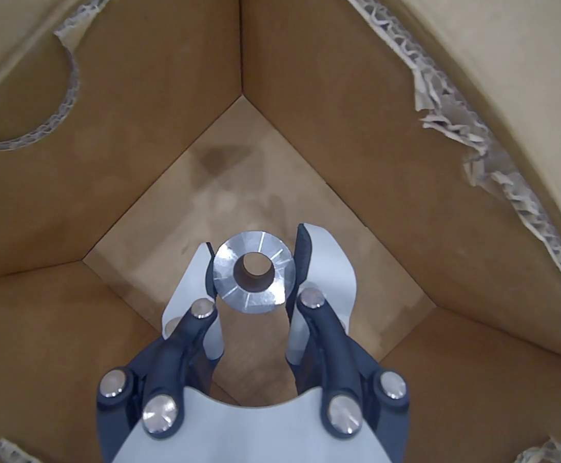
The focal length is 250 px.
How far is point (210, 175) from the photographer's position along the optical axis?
228 mm

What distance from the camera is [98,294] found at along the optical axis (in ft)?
0.67

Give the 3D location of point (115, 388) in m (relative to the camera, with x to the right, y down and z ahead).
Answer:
(-0.045, 0.043, 0.062)

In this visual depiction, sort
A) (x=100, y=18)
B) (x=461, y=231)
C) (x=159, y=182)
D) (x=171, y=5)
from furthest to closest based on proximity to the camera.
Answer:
(x=159, y=182) > (x=461, y=231) > (x=171, y=5) > (x=100, y=18)

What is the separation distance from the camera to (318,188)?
24.2 cm

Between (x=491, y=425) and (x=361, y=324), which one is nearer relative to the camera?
(x=491, y=425)

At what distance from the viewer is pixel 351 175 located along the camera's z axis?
0.19 meters

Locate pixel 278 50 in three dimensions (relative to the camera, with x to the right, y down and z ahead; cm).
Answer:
(-0.1, -10.1, 13.5)

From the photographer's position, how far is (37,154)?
0.328 feet

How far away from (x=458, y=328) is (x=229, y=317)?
0.22 m

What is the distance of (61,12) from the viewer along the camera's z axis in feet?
0.22

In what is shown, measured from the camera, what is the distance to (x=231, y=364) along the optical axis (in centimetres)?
23.7

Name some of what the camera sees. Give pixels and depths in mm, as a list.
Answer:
- metal sleeve [278, 272]: 100 mm

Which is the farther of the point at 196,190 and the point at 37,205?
the point at 196,190

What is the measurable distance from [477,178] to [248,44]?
0.489ft

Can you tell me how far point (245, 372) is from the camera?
239 millimetres

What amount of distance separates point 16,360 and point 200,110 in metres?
0.20

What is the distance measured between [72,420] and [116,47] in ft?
0.61
